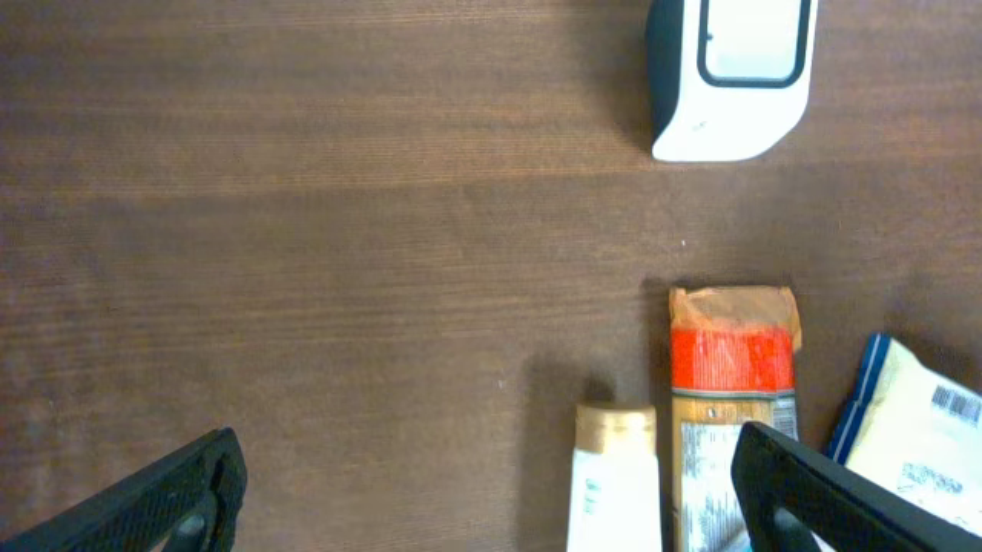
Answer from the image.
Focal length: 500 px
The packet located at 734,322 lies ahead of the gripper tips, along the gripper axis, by 0.214 meters.
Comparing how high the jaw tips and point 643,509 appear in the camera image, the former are higher.
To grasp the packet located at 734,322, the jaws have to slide right.
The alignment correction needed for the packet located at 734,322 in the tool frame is 0.161 meters right and 0.100 meters down.
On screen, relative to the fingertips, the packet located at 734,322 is higher.
